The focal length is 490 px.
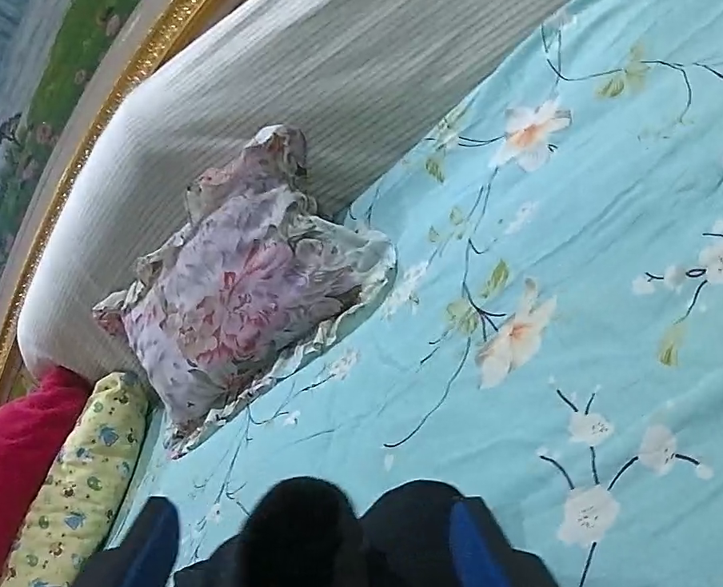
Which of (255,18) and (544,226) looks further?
(255,18)

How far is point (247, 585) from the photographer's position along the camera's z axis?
12.6 centimetres

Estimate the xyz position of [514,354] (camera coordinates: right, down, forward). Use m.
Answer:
(0.090, 0.033, 0.277)

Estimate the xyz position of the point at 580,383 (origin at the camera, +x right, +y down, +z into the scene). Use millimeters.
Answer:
(106, 40, 219)

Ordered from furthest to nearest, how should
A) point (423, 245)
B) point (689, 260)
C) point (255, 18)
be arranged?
point (255, 18), point (423, 245), point (689, 260)

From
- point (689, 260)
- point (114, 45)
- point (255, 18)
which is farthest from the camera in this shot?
point (114, 45)

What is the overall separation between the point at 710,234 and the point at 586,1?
407 millimetres

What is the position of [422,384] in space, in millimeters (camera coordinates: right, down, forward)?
(43, 63, 340)

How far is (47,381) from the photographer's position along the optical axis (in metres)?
0.826

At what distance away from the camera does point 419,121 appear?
22.58 inches

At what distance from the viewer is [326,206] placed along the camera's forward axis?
63.5cm

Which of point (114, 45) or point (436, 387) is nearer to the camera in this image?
point (436, 387)

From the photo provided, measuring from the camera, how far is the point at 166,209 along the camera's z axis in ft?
2.115

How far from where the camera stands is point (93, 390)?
88.1cm

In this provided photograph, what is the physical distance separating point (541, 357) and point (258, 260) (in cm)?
38.7

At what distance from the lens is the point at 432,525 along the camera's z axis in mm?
177

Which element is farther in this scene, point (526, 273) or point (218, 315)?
point (218, 315)

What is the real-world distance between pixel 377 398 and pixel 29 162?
0.958 m

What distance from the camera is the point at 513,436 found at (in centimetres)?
23.0

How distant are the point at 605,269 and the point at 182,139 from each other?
55.0cm

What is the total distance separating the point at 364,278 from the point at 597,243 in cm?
30.4

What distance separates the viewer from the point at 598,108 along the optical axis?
372 mm

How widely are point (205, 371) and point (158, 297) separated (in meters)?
0.132
